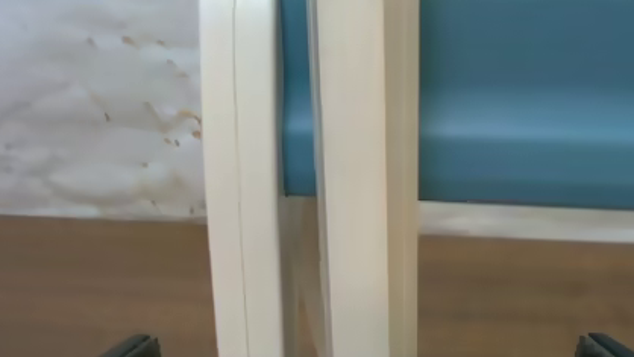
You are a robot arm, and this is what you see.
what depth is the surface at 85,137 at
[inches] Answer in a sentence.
The surface at 85,137 is at a depth of 20.4 inches.

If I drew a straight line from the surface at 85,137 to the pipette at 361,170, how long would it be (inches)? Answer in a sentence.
distance from the surface at 85,137 to the pipette at 361,170 is roughly 18.7 inches

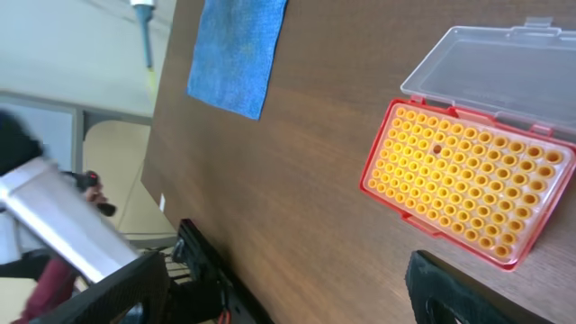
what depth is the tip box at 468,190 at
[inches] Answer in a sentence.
The tip box at 468,190 is at a depth of 7.9 inches.

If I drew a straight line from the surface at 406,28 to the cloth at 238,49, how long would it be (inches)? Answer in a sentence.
distance from the surface at 406,28 to the cloth at 238,49 is roughly 12.5 inches

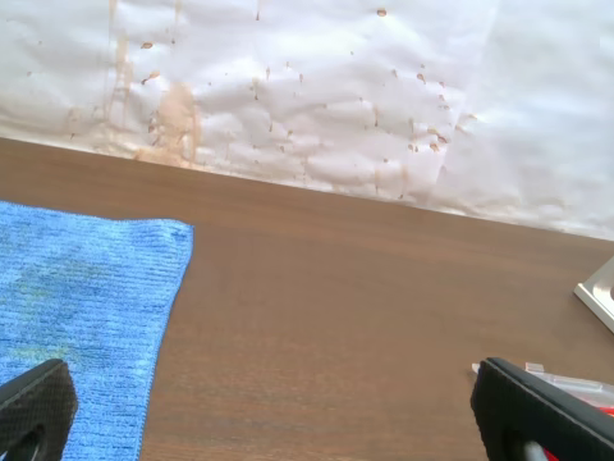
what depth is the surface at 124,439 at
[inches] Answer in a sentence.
The surface at 124,439 is at a depth of 9.4 inches.

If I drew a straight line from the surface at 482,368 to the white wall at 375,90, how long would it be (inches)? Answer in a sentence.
distance from the surface at 482,368 to the white wall at 375,90 is roughly 21.2 inches

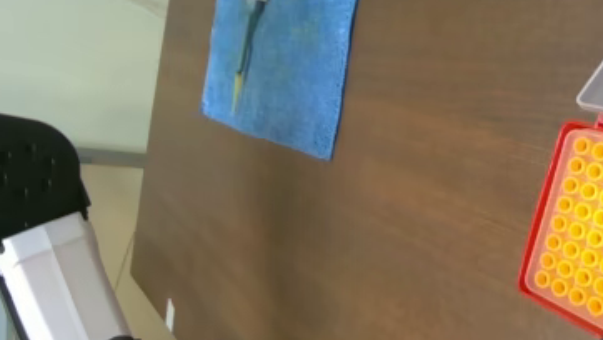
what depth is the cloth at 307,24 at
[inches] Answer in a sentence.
The cloth at 307,24 is at a depth of 20.8 inches.

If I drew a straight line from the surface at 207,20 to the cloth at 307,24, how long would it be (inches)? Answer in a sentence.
distance from the surface at 207,20 to the cloth at 307,24 is roughly 10.0 inches

